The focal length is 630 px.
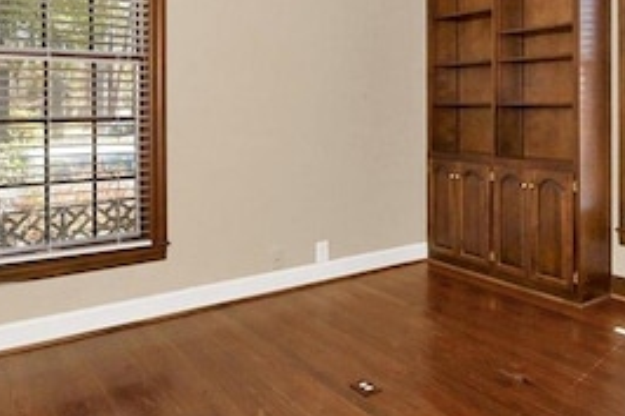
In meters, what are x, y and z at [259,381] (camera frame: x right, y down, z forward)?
(-0.20, 0.77, 3.18)

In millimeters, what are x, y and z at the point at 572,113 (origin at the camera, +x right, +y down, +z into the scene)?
(1703, -604, 3867)

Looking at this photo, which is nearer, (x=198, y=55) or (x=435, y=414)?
(x=435, y=414)

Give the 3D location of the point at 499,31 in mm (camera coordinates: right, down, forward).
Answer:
(1328, -1246, 4207)

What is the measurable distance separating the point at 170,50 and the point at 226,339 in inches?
66.2

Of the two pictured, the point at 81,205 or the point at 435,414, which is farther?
the point at 81,205

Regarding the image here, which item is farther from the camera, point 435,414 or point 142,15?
point 142,15

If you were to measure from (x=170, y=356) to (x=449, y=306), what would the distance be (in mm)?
1601

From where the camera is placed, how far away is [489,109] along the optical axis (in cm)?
465

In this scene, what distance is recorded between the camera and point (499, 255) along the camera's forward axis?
437cm

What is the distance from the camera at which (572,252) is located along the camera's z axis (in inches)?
150

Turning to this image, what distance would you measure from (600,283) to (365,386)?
1823 millimetres

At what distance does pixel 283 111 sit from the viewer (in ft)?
14.3

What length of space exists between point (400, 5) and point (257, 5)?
4.03 ft

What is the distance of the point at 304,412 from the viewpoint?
9.35 ft

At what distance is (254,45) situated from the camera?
417 cm

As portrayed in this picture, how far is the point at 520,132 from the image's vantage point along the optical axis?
4446 millimetres

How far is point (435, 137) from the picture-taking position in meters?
4.97

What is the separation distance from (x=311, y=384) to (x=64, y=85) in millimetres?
2061

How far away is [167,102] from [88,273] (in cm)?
103

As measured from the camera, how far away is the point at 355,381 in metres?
3.08
